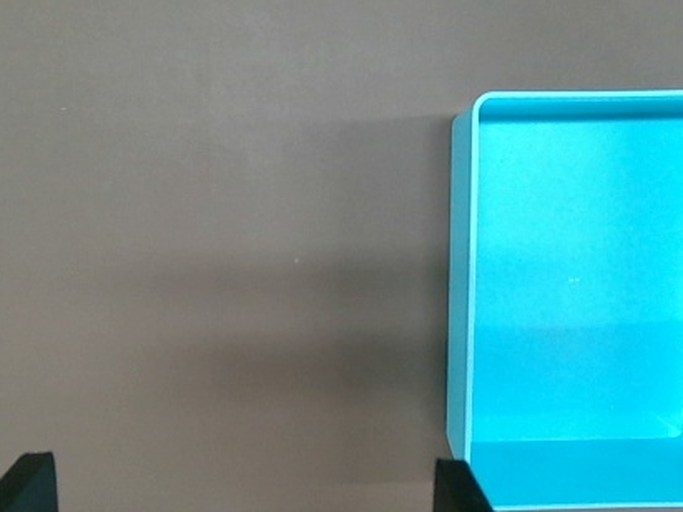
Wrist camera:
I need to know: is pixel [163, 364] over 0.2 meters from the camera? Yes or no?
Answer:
yes
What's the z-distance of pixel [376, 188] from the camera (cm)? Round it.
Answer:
about 57 centimeters
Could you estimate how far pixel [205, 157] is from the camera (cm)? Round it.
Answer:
about 55 centimeters
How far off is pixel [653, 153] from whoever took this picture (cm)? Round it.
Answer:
about 58 centimeters
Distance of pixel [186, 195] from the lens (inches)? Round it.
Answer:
about 22 inches
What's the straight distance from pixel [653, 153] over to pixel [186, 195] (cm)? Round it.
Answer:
about 41 centimeters
